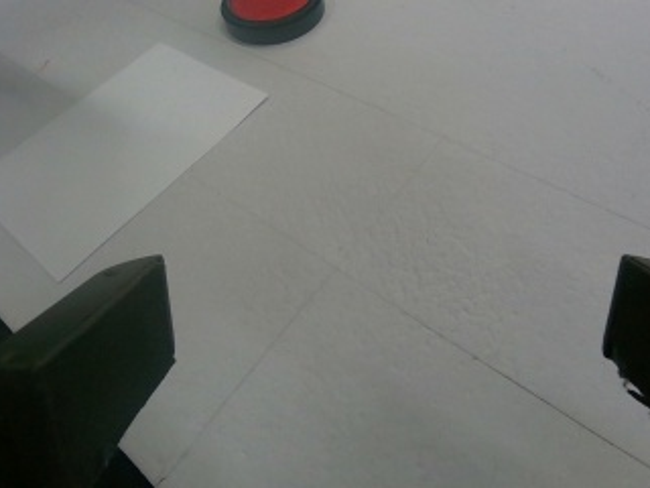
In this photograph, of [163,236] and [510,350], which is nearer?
[510,350]

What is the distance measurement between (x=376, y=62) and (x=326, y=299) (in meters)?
0.154

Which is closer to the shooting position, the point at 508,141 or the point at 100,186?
the point at 508,141

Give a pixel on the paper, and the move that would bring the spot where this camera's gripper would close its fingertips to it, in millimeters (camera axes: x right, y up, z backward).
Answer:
(114, 153), offset (-133, 58, -143)

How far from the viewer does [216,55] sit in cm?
28.7

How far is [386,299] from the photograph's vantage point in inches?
7.31

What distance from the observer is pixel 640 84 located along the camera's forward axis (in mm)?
224

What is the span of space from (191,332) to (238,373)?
2.9cm

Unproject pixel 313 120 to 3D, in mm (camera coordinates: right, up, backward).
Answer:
(-6, 68, -245)

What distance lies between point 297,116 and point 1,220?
16.7cm

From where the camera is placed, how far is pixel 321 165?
8.96 inches

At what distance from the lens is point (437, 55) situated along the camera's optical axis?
0.258 meters

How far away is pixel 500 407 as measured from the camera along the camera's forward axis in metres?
0.157

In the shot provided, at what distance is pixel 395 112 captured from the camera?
0.785ft

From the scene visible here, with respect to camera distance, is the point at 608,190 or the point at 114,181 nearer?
the point at 608,190

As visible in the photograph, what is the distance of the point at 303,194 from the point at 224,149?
57 millimetres

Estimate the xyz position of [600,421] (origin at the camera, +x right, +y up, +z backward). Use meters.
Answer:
(0.097, -0.063, -0.150)

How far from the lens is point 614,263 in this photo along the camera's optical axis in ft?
0.581
